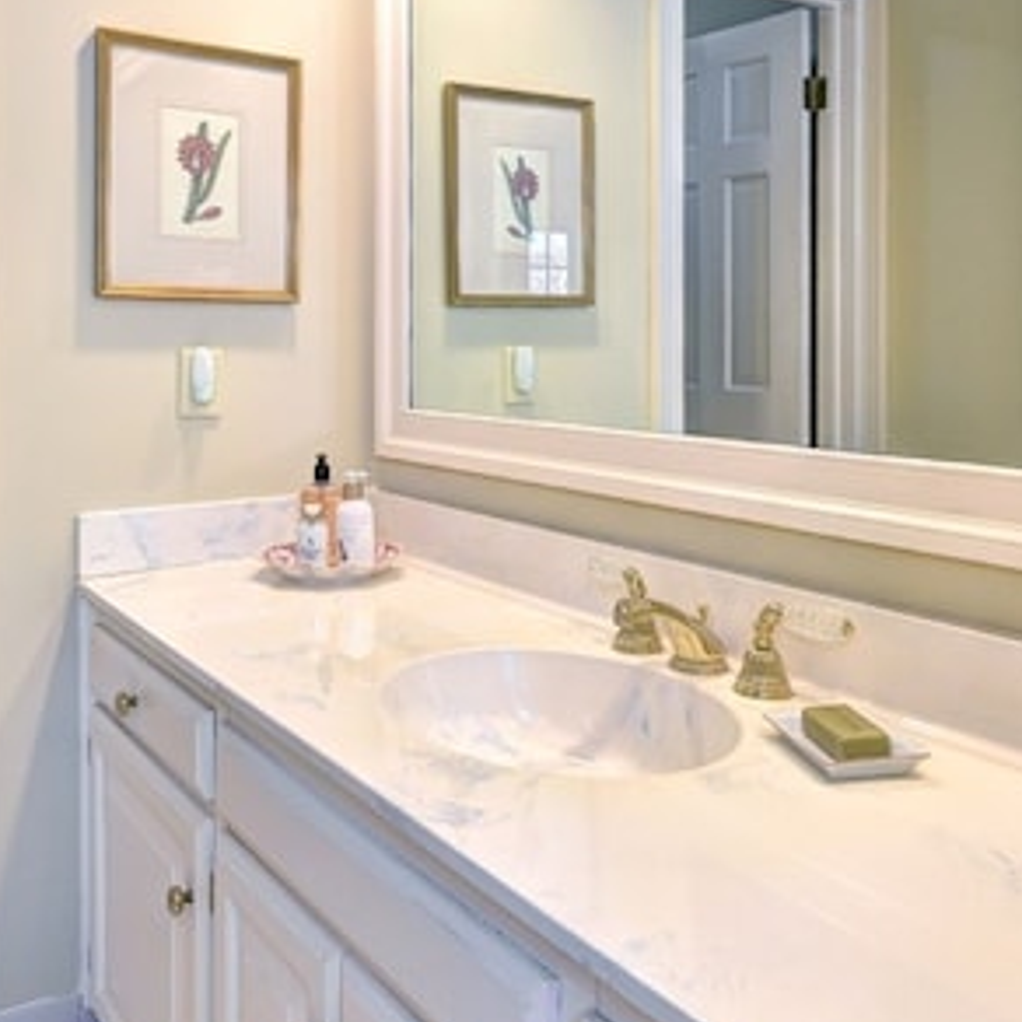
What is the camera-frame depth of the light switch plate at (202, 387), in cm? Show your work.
Edge pixels: (200, 345), (199, 420)
Real span across the view ≈ 12.1 cm
Apparent span = √((200 − 199)² + (420 − 345)²) = 75 px
Focal length ≈ 1180 px
Depth = focal length × real span / apparent span = 1180 × 12.1 / 75 = 190.4 cm
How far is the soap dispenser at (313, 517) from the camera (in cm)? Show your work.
Edge pixels: (317, 452), (317, 568)
Real span across the view ≈ 17.8 cm
Apparent span = 568 − 452 = 116 px
Depth = focal length × real span / apparent span = 1180 × 17.8 / 116 = 181.1 cm
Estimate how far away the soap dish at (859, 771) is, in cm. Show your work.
Edge pixels: (765, 725), (928, 759)
Real span across the view ≈ 13.8 cm
Apparent span = √((928 − 765)² + (759 − 725)²) = 167 px
Depth = focal length × real span / apparent span = 1180 × 13.8 / 167 = 97.5 cm
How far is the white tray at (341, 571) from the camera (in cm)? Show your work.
Edge pixels: (263, 563), (402, 564)
Real span across the view ≈ 21.5 cm
Apparent span = √((402 − 263)² + (564 − 563)²) = 139 px
Depth = focal length × real span / apparent span = 1180 × 21.5 / 139 = 182.5 cm
